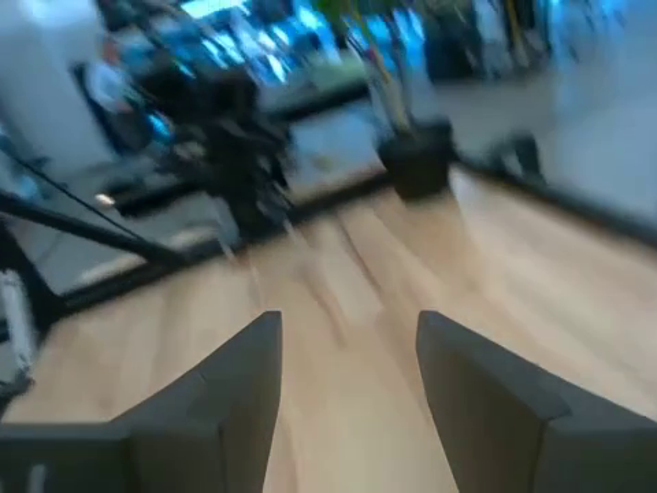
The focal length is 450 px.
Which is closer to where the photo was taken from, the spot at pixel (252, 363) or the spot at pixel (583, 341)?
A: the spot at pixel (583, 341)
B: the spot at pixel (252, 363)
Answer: B
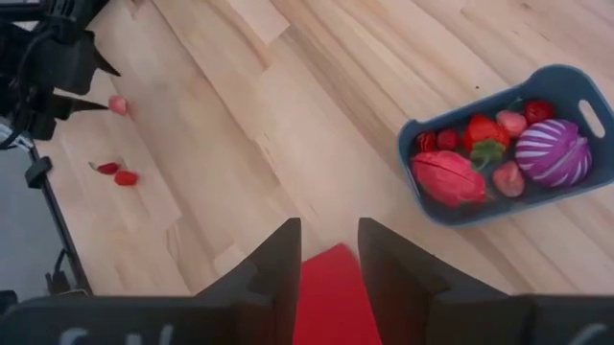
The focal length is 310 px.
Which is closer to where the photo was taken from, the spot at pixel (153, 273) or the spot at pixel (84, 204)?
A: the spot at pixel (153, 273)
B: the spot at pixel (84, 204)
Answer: A
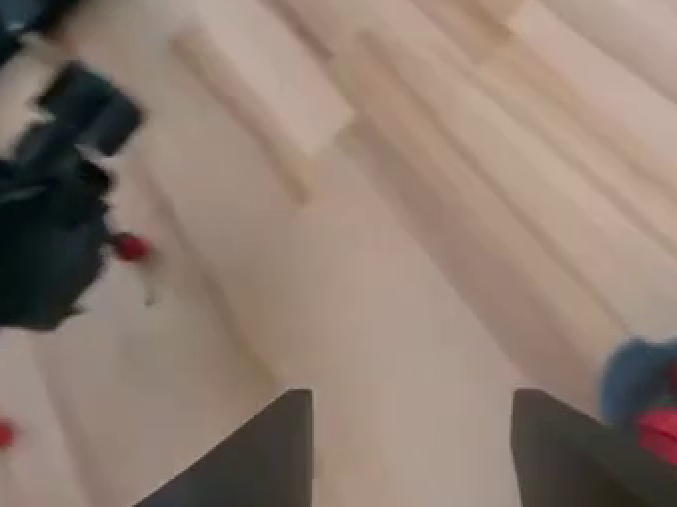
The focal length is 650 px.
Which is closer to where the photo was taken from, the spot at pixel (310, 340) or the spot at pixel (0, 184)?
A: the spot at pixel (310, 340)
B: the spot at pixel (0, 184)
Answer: B
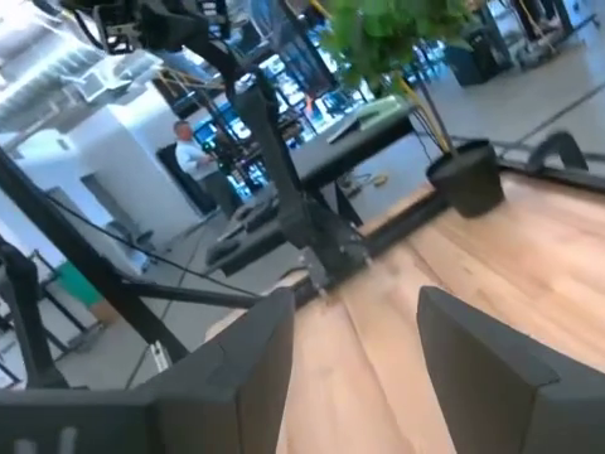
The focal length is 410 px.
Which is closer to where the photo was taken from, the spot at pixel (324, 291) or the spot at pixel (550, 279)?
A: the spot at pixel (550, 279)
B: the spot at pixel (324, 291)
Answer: A
